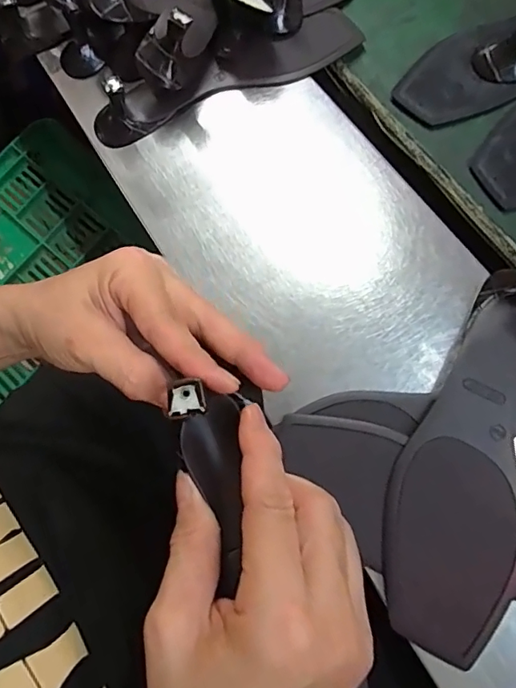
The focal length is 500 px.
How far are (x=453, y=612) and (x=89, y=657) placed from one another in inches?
8.71

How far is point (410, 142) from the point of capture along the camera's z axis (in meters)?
0.428

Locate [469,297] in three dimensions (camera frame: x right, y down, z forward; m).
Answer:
(0.155, -0.037, 0.376)

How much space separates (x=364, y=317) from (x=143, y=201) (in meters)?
0.208

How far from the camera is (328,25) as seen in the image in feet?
1.463

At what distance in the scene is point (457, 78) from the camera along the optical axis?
17.09 inches

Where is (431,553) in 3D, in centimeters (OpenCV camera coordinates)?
(10.9, 12.8, 34.0)

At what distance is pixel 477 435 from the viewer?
34.0cm

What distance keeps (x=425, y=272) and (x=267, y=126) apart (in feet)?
0.612

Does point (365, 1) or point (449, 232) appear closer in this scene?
point (449, 232)

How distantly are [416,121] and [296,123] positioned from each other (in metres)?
0.106

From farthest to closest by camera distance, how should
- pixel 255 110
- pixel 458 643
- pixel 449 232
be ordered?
pixel 255 110 > pixel 449 232 > pixel 458 643

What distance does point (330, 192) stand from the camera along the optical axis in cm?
40.5

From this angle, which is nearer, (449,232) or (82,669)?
(82,669)

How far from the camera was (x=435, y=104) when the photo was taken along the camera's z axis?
1.409ft

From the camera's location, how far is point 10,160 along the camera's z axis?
2.274 ft

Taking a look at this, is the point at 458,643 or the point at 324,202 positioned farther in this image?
the point at 324,202

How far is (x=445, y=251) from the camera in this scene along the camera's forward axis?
38.8cm

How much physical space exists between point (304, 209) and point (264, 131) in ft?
0.286

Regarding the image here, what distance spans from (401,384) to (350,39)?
0.314 m

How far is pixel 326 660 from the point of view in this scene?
0.184 metres

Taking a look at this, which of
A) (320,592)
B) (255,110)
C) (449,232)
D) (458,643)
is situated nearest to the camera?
(320,592)

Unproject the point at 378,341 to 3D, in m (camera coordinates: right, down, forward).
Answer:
(0.088, -0.005, 0.376)
